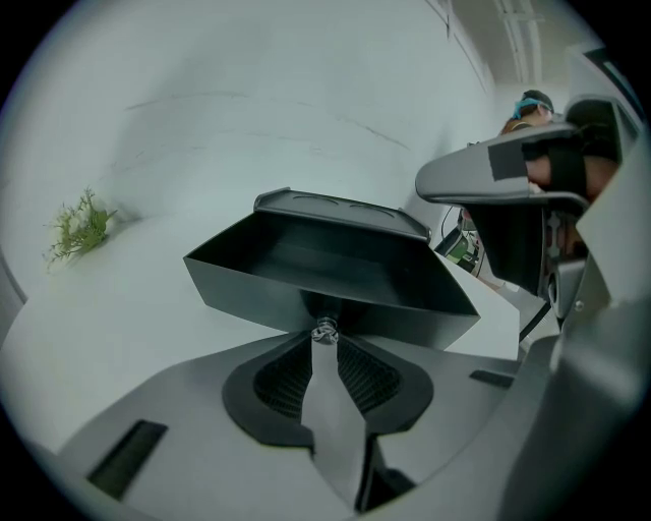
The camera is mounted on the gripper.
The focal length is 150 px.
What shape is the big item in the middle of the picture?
It is a shallow rectangular box with an open top and sides that slope outward.
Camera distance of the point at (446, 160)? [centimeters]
6.6cm.
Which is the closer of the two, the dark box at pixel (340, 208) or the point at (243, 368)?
The point at (243, 368).
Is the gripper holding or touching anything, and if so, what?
It seems to be touching the dark box
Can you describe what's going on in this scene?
A gripper is reaching toward a dark, open box on a white surface, with a small green plant off to the left against a pale wall. On the right, part of a grey device is visible, and a person with something blue on their head is in the background.
